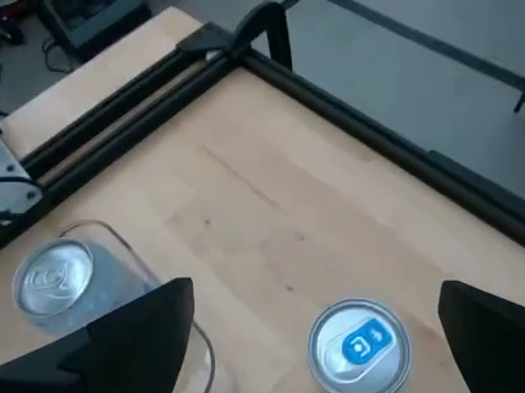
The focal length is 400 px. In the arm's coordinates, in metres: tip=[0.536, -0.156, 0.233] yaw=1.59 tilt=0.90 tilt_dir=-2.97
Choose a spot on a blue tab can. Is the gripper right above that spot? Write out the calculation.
Blue tab can: pixel (358, 341)
Where the gripper would land: (339, 361)
Gap right in the picture ≈ 0.010 m
Gap up in the picture ≈ 0.010 m
Picture right, in the arm's axes = (cos(yaw), sin(yaw)) = (cos(1.59), sin(1.59)) = (-0.019, 1.000)
Picture up, in the arm's axes = (-sin(yaw), cos(yaw)) = (-1.000, -0.019)
Move = gap right × picture right + gap up × picture up = 0.010 × (-0.019, 1.000) + 0.010 × (-1.000, -0.019) = (-0.010, 0.010) m
Target = tip + move = (0.536, -0.156) + (-0.010, 0.010) = (0.526, -0.146) m
Distance to move = √((-0.010)² + 0.010²) = 0.014 m
Lined up (within 0.02 m)? 0.014 < 0.02, so yes
